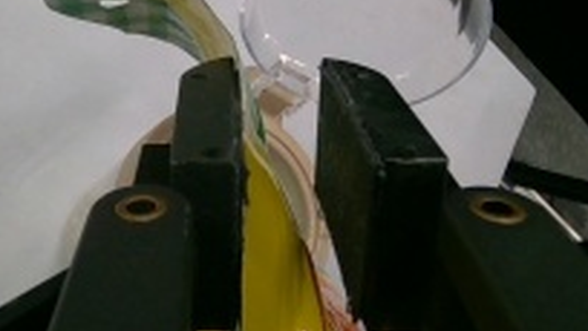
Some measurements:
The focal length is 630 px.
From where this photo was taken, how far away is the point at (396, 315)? It's about 89 millimeters away.
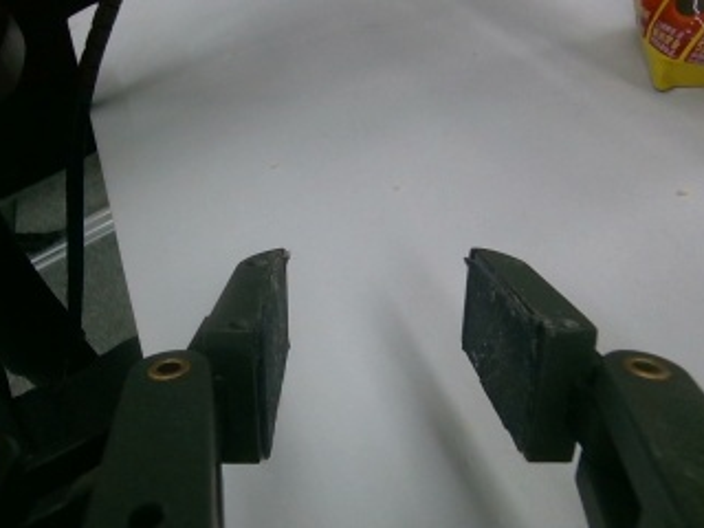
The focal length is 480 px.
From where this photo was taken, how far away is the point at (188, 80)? It's about 262 millimeters away.
